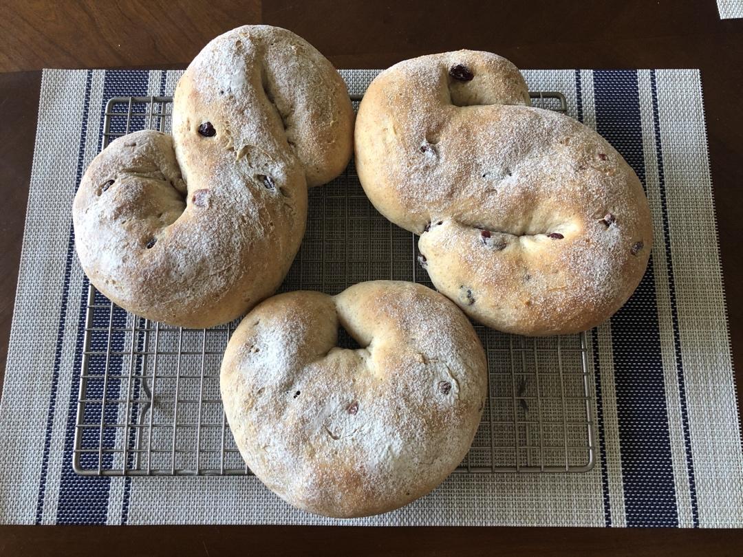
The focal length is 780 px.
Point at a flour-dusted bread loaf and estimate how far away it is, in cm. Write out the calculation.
Position in the image: (215, 181)
Opposite edges: (120, 304), (318, 52)
Size in pixels = √((318 - 120)² + (304 - 52)²) = 320 px
True size ≈ 22.0 cm
Distance from the camera = focal length · true size / size in pixels = 780 · 22.0 / 320 = 53.6 cm
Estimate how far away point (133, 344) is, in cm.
58.5
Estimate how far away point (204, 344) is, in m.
0.579
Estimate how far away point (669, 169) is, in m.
0.632
